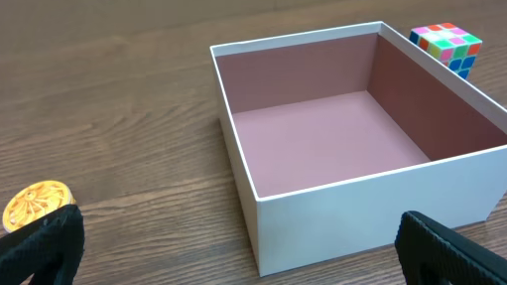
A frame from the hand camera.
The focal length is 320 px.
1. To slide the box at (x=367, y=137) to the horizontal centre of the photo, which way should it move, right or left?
left
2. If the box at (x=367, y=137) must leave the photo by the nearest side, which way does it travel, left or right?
right
